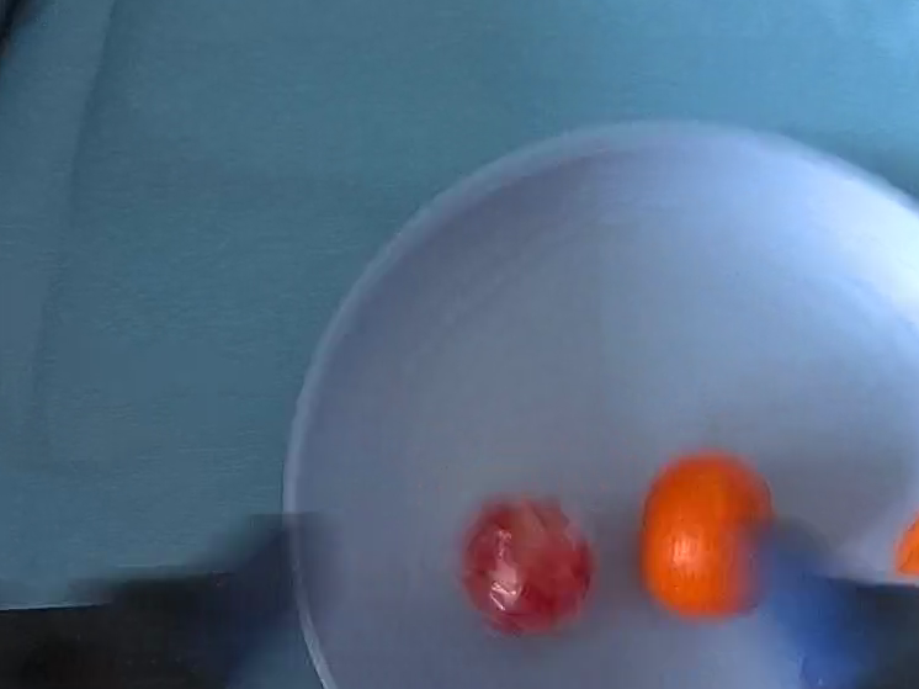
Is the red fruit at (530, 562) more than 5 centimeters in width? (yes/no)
no
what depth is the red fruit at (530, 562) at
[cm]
19 centimeters
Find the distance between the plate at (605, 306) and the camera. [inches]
9 inches
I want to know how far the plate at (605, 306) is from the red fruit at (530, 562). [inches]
3 inches
